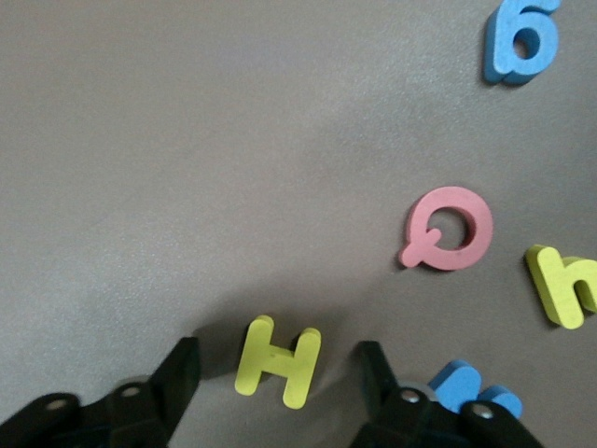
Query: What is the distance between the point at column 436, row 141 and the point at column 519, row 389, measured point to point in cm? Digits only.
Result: 10.8
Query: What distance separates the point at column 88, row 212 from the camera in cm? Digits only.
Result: 15.3
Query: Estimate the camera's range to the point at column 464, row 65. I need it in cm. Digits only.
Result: 14.6
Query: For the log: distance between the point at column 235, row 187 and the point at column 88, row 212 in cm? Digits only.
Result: 6.4
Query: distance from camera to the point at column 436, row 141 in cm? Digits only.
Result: 14.7
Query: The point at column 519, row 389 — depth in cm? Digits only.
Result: 14.8
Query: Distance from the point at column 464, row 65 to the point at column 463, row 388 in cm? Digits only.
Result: 13.0
